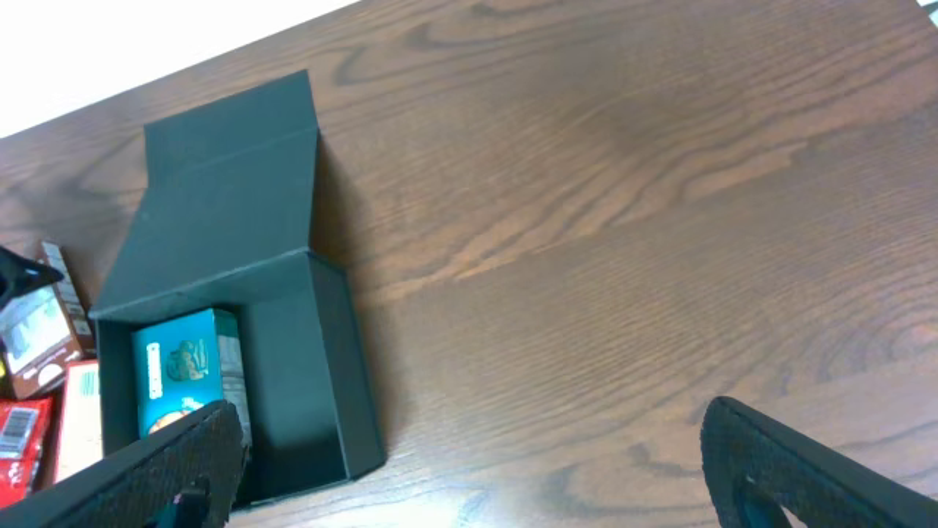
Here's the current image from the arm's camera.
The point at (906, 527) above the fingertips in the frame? no
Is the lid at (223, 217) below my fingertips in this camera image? no
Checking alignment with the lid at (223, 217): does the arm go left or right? left
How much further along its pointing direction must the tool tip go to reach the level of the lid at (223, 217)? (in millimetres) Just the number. 337
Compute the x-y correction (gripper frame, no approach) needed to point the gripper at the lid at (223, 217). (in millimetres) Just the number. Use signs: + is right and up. (-223, -72)
